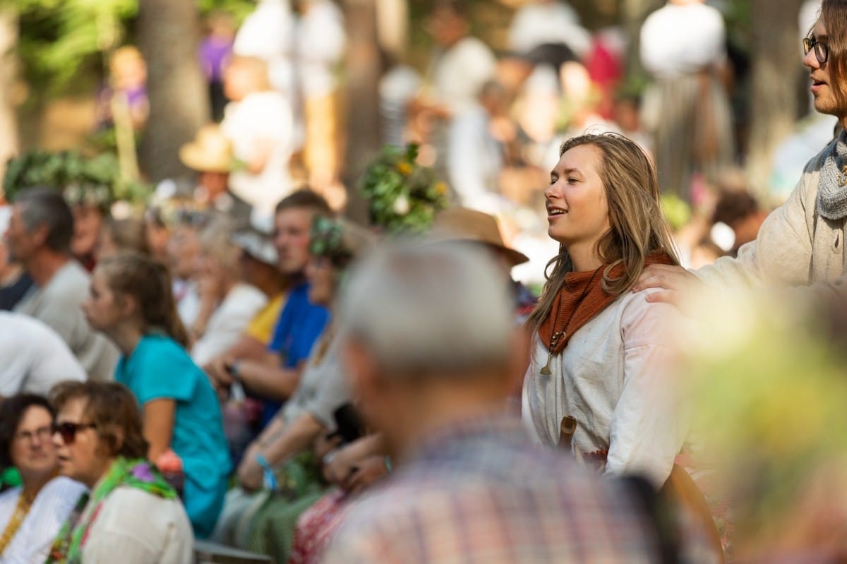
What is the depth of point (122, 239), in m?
19.12
